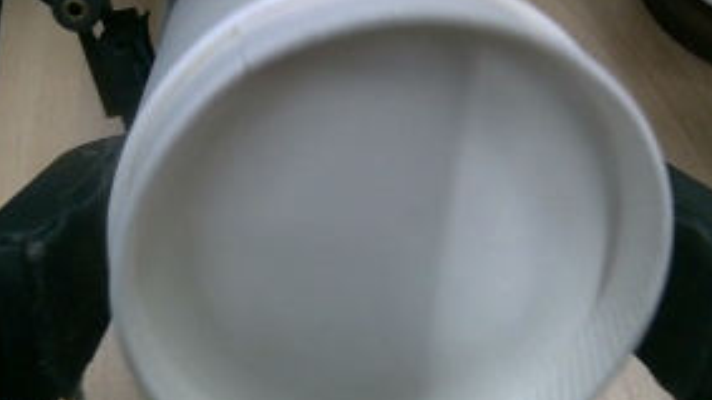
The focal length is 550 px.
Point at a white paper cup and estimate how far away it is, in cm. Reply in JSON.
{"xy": [391, 210], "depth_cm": 6.0}
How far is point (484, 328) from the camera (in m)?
0.066
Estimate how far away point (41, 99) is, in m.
0.241
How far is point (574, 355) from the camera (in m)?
0.067
